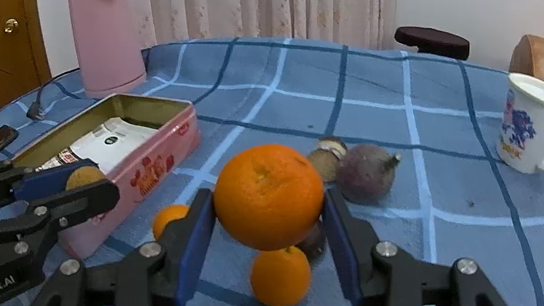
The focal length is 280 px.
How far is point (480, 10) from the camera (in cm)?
170.7
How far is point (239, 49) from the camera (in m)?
0.505
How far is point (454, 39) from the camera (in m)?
1.699
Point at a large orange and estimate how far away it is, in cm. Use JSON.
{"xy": [268, 193], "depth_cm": 10.1}
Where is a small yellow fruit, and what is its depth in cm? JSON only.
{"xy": [281, 274], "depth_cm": 14.0}
